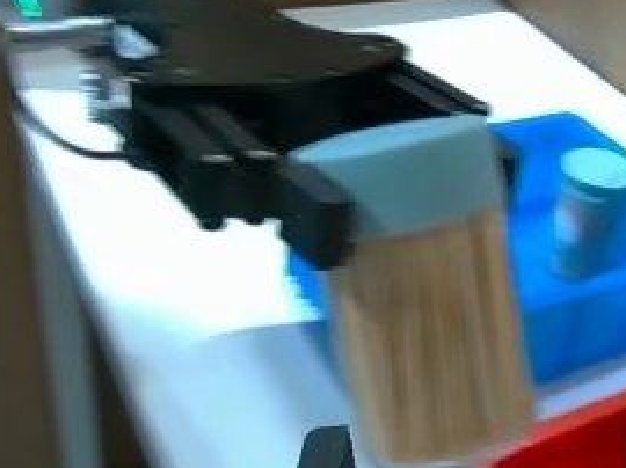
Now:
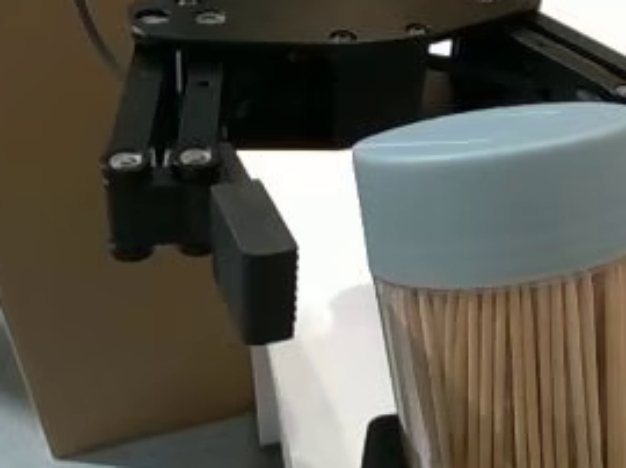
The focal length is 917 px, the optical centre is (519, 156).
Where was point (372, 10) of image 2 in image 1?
[294, 63]
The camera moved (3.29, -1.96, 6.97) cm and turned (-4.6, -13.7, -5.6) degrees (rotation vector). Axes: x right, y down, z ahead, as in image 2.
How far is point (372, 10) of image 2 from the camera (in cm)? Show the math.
In image 1: (294, 63)
Lens distortion: small
Corrected for the turn = (294, 63) rotated by (4.6, 13.7, 5.6) degrees = (530, -19)
Shift in x = 530 - 372 = 158 px
Pixels from centre = 530 - 519 = 11 px
Depth = (focal length × move right - pixels from centre × move ahead) / shift = (917 × 3.29 - 11 × 6.97) / 158 = (3016.93 - 76.67) / 158 = 2940.26 / 158 = 18.6 cm
